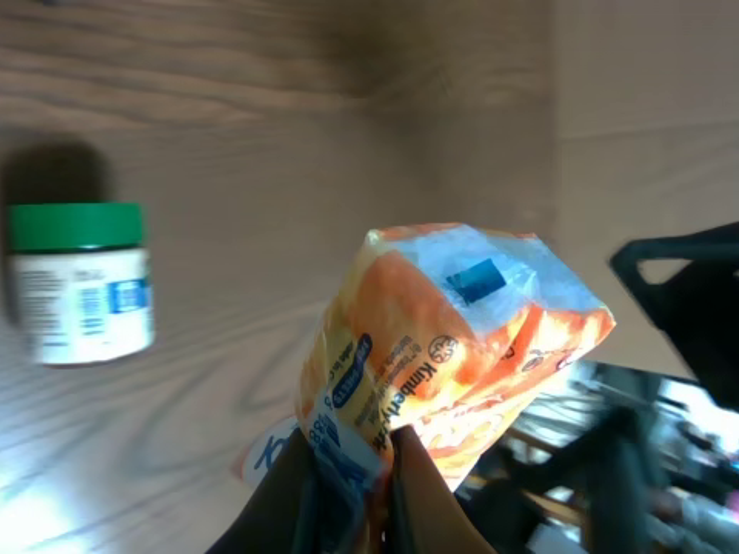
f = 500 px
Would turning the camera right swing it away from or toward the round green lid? Away from
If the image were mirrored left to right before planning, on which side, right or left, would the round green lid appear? Right
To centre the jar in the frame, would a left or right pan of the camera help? Left
